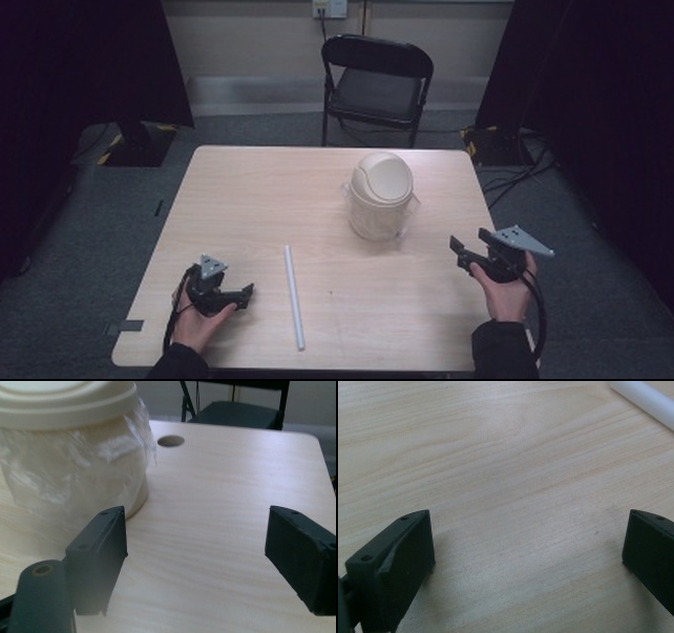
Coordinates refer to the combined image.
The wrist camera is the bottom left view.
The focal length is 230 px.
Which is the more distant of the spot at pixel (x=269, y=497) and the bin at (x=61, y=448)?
The spot at pixel (x=269, y=497), it's more distant.

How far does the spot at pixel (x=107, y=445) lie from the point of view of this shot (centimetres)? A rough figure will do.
Its depth is about 19 cm.

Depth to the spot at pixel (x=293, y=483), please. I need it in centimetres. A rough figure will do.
Looks like 30 cm.

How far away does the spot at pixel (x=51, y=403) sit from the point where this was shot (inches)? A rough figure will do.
Approximately 7 in.

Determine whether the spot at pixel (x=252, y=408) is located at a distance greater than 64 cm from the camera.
yes

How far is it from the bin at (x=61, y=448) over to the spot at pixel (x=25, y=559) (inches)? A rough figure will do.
Around 5 in, point to point.

